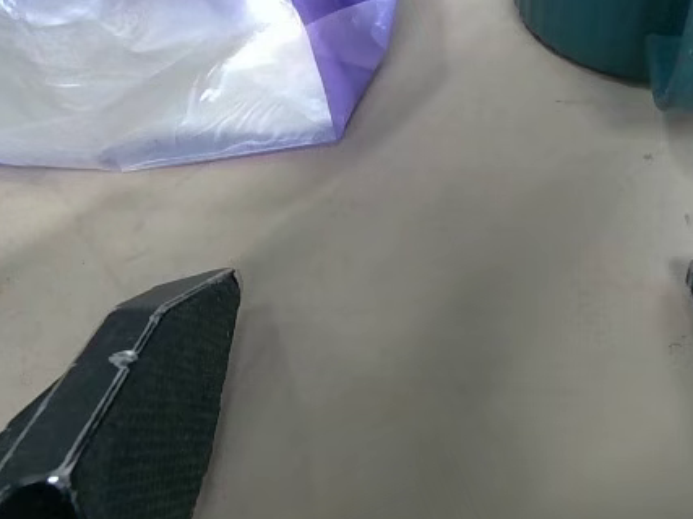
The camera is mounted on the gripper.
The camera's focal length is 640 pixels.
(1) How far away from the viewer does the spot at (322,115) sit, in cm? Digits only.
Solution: 12.2
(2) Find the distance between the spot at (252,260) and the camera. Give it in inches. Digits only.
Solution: 4.7
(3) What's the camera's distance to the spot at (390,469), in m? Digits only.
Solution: 0.093
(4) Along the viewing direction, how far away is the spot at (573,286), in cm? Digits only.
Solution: 10.6
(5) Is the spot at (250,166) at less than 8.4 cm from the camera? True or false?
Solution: false
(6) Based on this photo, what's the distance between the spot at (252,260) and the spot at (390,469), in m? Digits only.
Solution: 0.046
